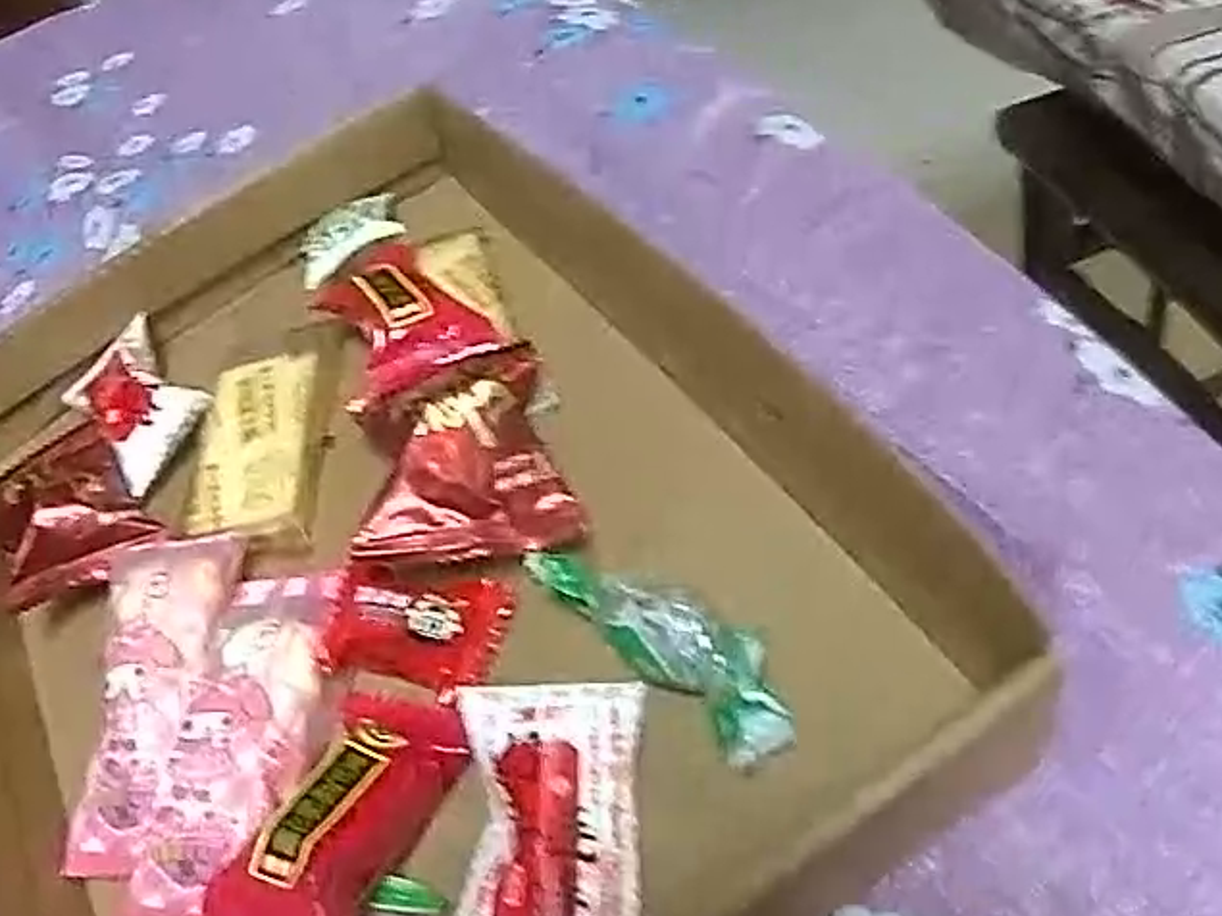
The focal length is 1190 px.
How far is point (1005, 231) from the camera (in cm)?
132.2
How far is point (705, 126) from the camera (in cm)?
36.2
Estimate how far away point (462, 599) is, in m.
0.267
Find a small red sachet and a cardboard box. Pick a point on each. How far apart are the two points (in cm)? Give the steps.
Small red sachet: pixel (362, 807), depth ~ 23.0 cm
Cardboard box: pixel (714, 468), depth ~ 28.6 cm
Offset in the image plane ~ 10.6 cm
Depth offset = 28.6 - 23.0 = 5.6 cm
Straight-line distance = sqrt(offset in the image plane**2 + depth offset**2) = sqrt(10.6**2 + 5.6**2) = 12.0 cm
